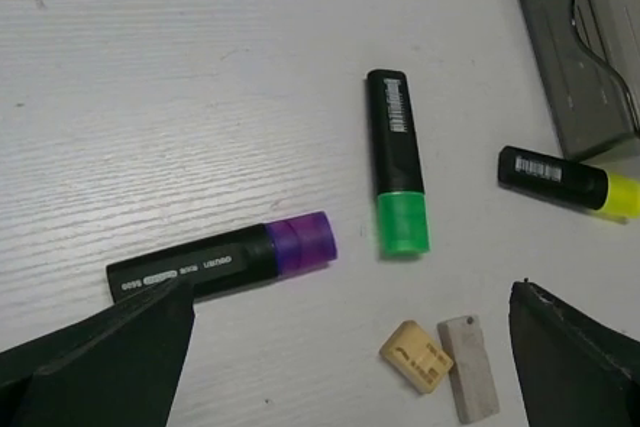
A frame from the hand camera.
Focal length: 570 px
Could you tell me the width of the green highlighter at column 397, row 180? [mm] roughly 25 millimetres
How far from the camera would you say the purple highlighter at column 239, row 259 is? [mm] roughly 262 millimetres
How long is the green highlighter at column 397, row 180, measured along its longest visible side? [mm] roughly 106 millimetres
